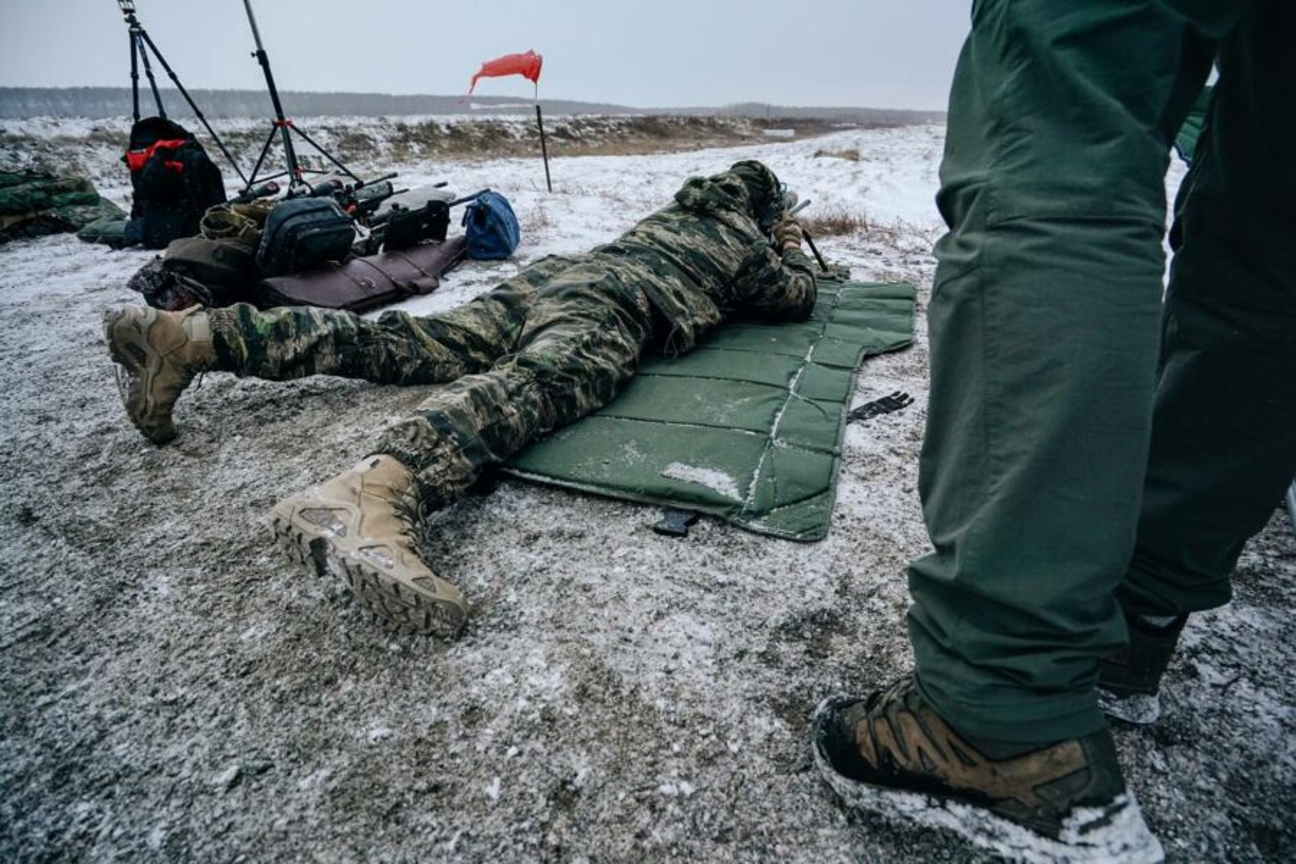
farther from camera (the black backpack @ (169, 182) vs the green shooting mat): The black backpack.
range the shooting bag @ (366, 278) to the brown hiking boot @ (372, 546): 1.4 meters.
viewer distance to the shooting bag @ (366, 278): 2.1 meters.
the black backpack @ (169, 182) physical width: 0.3 meters.
